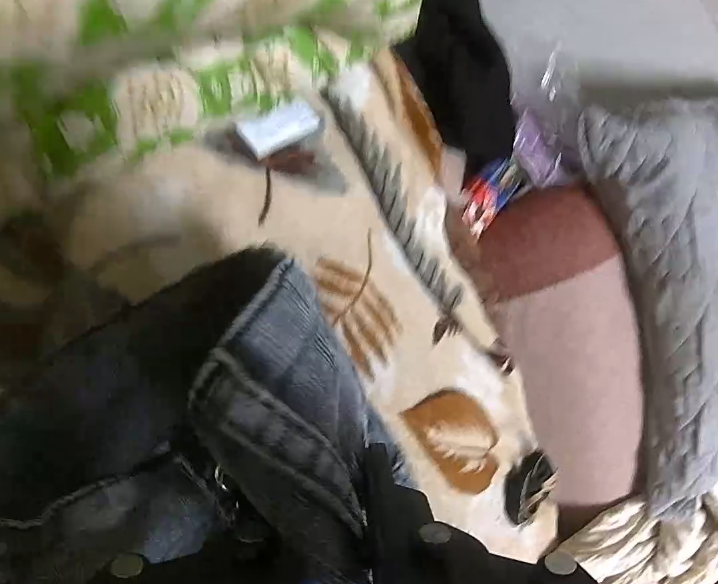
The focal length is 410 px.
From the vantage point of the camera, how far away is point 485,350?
1.388 ft

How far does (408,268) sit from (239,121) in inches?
7.43

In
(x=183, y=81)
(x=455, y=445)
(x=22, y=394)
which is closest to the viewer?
(x=22, y=394)

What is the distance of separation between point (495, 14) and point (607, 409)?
2.070 ft

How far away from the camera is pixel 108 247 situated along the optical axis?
166 millimetres

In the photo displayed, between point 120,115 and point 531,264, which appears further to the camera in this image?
point 531,264

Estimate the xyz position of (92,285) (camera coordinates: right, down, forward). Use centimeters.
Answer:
(-11.9, -0.6, 15.7)

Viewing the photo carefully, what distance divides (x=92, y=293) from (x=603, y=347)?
54.5 cm

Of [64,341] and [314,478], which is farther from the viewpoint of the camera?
[64,341]

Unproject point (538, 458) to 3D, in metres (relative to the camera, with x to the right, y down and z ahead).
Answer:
(0.240, 0.211, 0.472)

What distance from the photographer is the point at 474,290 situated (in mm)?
419

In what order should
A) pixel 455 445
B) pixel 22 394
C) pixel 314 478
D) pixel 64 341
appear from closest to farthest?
pixel 314 478, pixel 22 394, pixel 64 341, pixel 455 445

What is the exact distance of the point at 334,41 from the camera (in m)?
0.22

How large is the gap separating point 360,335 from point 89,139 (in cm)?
21.4

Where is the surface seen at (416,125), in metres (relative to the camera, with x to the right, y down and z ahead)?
(0.050, -0.143, 0.329)

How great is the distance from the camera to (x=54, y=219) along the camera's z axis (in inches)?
5.78

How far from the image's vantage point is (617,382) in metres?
0.48

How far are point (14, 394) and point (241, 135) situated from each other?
19.6 cm

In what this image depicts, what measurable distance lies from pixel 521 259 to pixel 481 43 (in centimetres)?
25.5

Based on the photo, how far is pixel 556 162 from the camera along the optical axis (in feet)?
1.46

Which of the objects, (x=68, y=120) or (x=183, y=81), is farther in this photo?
(x=183, y=81)

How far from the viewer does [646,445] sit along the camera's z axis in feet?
1.62

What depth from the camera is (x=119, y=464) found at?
0.13 m
